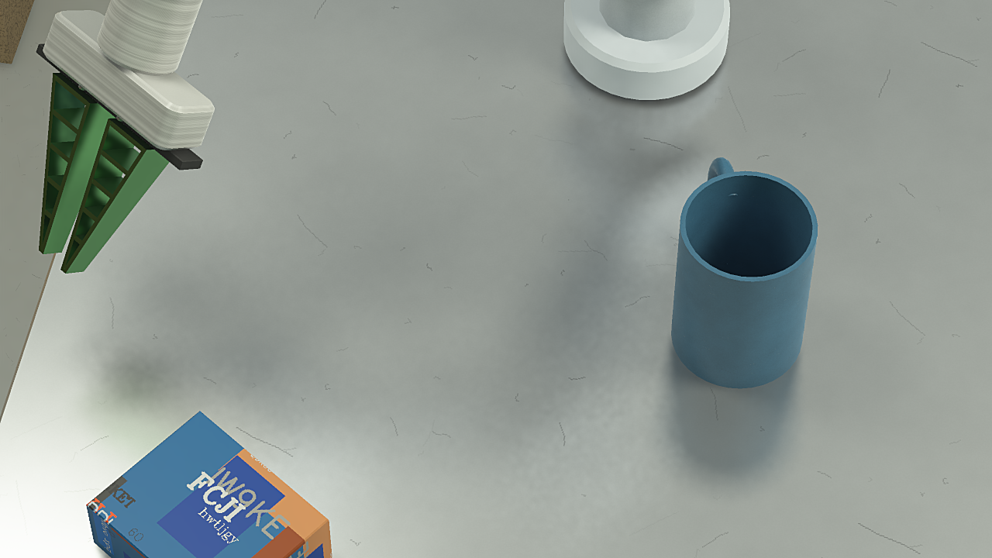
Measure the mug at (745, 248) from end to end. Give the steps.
Actual size ≈ 13.0 cm
Edge pixels: (725, 387), (756, 172)
Size in pixels = √((756 − 725)² + (387 − 172)²) = 217 px
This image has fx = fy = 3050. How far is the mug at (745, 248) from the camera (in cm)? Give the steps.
Depth = focal length × actual size ÷ size in pixels = 3050 × 13.0 ÷ 217 = 182.7 cm
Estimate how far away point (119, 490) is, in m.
1.690
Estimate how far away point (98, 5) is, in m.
2.991
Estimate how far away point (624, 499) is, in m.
1.736
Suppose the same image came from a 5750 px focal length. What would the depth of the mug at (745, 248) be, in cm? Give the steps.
Depth = focal length × actual size ÷ size in pixels = 5750 × 13.0 ÷ 217 = 344.5 cm
